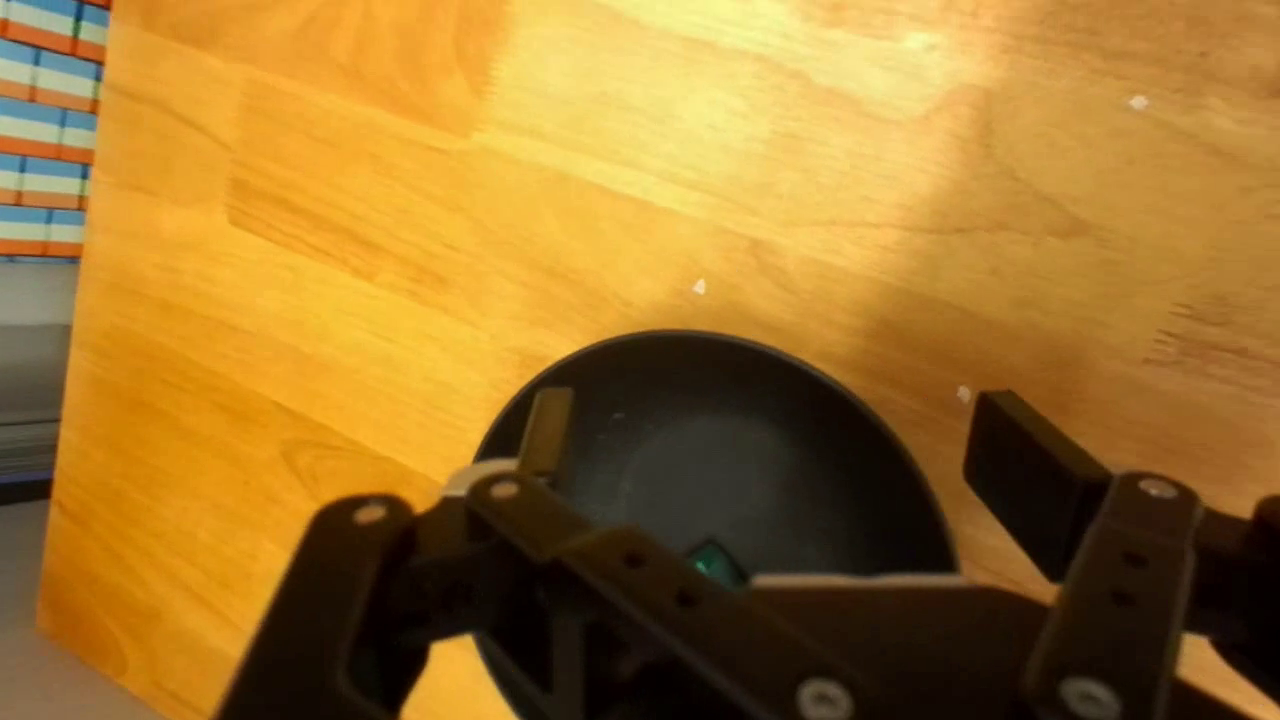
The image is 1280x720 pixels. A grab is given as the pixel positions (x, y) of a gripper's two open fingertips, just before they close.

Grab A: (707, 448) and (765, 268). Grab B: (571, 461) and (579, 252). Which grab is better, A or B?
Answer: A

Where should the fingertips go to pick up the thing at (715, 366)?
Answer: [[749, 467], [783, 301]]

